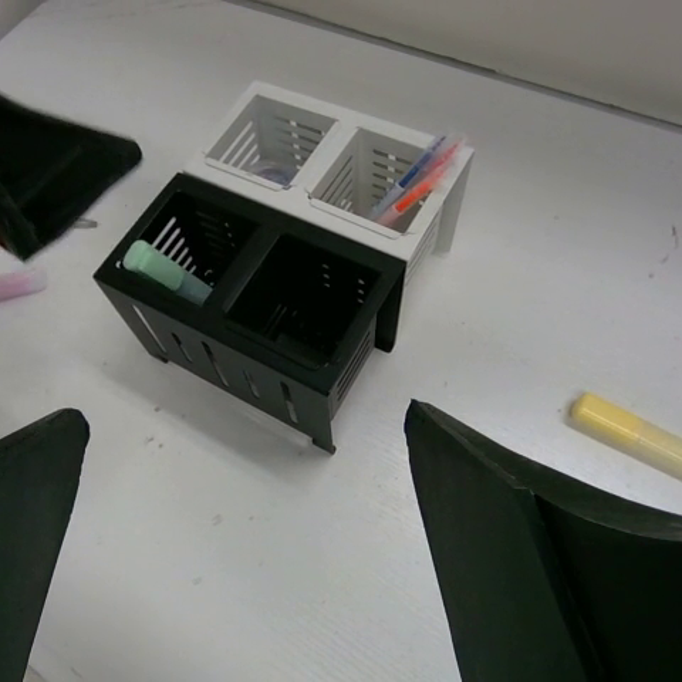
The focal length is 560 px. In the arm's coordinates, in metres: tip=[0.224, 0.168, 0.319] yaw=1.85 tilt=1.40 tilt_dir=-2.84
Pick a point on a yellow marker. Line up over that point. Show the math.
Yellow marker: at (638, 442)
Where the gripper would land: (316, 574)
Offset right in the image ≈ 0.238 m
Offset up in the image ≈ 0.079 m
Image right, in the arm's axes = (cos(yaw), sin(yaw)) = (cos(1.85), sin(1.85)) = (-0.276, 0.961)
Image up, in the arm's axes = (-sin(yaw), cos(yaw)) = (-0.961, -0.276)
Move = offset right × image right + offset up × image up = 0.238 × (-0.276, 0.961) + 0.079 × (-0.961, -0.276) = (-0.142, 0.207) m
New position = tip + move = (0.224, 0.168) + (-0.142, 0.207) = (0.082, 0.375) m
Distance to move = √((-0.142)² + 0.207²) = 0.251 m
Lined up to begin with (within 0.02 m)? 0.251 ≥ 0.02, so no
